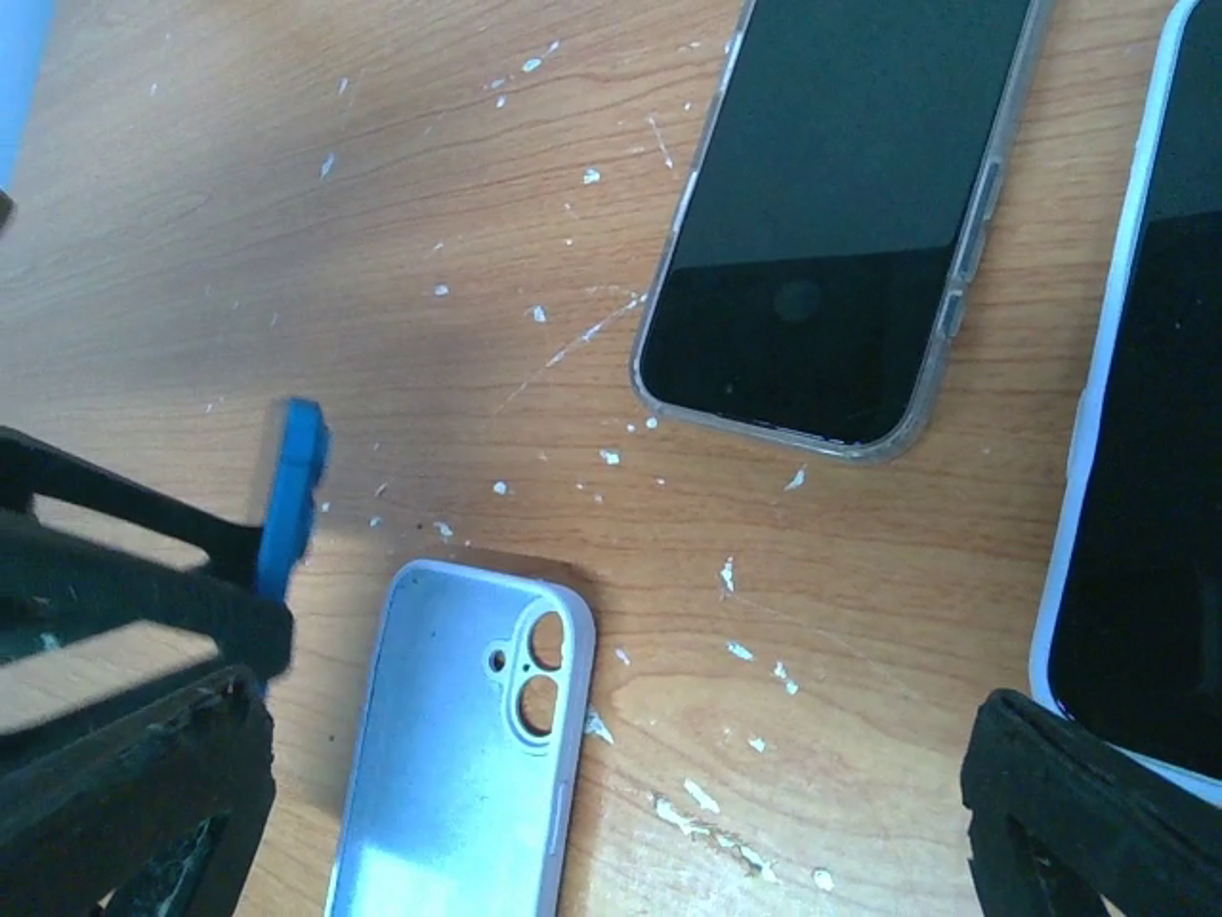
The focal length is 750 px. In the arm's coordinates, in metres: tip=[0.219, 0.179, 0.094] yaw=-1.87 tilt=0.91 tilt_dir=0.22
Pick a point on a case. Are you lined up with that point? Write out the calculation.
Case: at (455, 820)
Where the gripper would land if lowered vertically: (835, 686)
Gap right in the picture ≈ -0.111 m
Gap up in the picture ≈ -0.037 m
Picture right, in the arm's axes = (cos(yaw), sin(yaw)) = (cos(-1.87), sin(-1.87)) = (-0.295, -0.956)
Picture up, in the arm's axes = (-sin(yaw), cos(yaw)) = (0.956, -0.295)
Move = gap right * picture right + gap up * picture up = -0.111 * (-0.295, -0.956) + (-0.037) * (0.956, -0.295) = (-0.003, 0.117) m
Goal = tip + move = (0.219, 0.179) + (-0.003, 0.117) = (0.216, 0.296) m
Distance to move = sqrt((-0.003)^2 + 0.117^2) = 0.117 m
Lined up (within 0.02 m)? 0.117 >= 0.02, so no
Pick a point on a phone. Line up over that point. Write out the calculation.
Phone: at (837, 201)
Where the gripper would land if lowered vertically: (835, 686)
Gap right in the picture ≈ 0.014 m
Gap up in the picture ≈ 0.110 m
Picture right, in the arm's axes = (cos(yaw), sin(yaw)) = (cos(-1.87), sin(-1.87)) = (-0.295, -0.956)
Picture up, in the arm's axes = (-sin(yaw), cos(yaw)) = (0.956, -0.295)
Move = gap right * picture right + gap up * picture up = 0.014 * (-0.295, -0.956) + 0.110 * (0.956, -0.295) = (0.101, -0.046) m
Goal = tip + move = (0.219, 0.179) + (0.101, -0.046) = (0.320, 0.133) m
Distance to move = sqrt(0.101^2 + (-0.046)^2) = 0.111 m
Lined up to begin with (within 0.02 m)? 0.111 >= 0.02, so no
